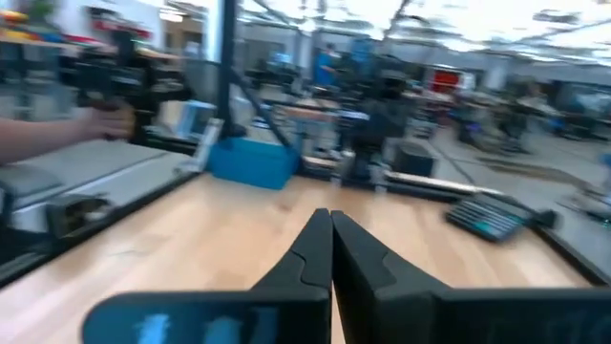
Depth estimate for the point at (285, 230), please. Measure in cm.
roughly 49.9 centimeters
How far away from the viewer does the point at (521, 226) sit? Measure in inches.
roughly 23.0 inches
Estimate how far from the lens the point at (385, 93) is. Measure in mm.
roughly 594 millimeters
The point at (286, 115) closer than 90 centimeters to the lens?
no
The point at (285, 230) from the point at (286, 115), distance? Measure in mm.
roughly 1519 millimeters
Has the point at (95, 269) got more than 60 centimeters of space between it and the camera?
no
